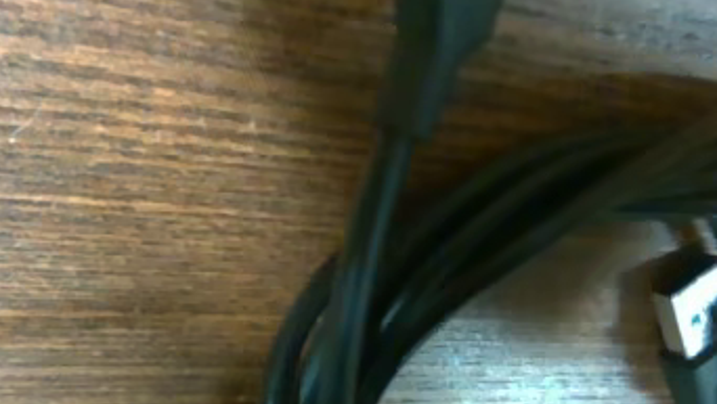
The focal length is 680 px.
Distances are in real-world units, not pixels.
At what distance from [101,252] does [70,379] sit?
0.019m

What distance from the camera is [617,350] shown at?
0.115 metres

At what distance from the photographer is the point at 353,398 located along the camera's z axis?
0.082m

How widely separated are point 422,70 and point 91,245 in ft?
0.138

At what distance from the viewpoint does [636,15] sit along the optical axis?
0.089 metres

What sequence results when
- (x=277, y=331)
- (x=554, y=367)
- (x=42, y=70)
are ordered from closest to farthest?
(x=42, y=70)
(x=277, y=331)
(x=554, y=367)

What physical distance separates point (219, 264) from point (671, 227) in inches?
2.70

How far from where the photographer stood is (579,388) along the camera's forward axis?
0.380ft

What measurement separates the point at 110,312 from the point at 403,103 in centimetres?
4.3

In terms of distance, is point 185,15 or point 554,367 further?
point 554,367

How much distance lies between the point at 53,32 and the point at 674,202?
79 mm

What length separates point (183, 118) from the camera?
74mm

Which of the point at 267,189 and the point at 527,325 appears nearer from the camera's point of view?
the point at 267,189

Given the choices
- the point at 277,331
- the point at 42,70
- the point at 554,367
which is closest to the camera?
the point at 42,70

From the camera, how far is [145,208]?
0.077 meters

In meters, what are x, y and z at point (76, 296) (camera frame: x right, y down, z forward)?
(-0.034, 0.011, 0.078)

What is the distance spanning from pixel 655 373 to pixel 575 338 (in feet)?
0.073

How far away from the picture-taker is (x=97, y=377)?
8.4 centimetres

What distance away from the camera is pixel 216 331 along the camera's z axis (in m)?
0.087

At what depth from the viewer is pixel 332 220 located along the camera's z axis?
0.086m

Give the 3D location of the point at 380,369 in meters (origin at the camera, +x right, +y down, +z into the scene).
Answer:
(0.003, 0.022, 0.089)

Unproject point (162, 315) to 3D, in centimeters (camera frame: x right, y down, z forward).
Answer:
(-2.5, 1.4, 8.3)
